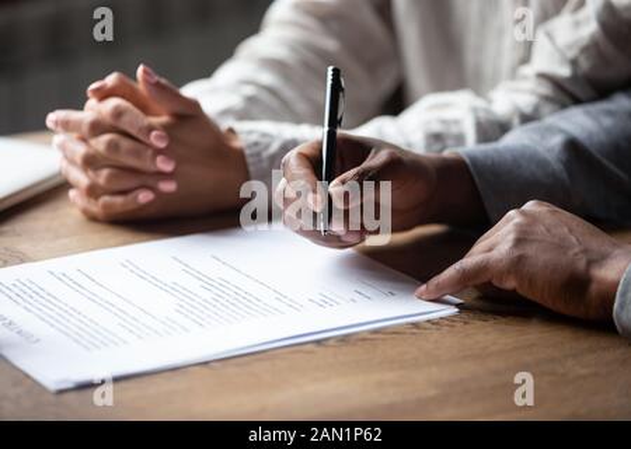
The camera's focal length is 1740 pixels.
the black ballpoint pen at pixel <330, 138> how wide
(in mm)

11 mm.

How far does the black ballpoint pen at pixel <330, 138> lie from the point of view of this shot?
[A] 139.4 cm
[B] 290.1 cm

[A] 139.4 cm

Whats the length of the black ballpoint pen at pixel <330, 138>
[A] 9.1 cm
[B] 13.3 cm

[B] 13.3 cm

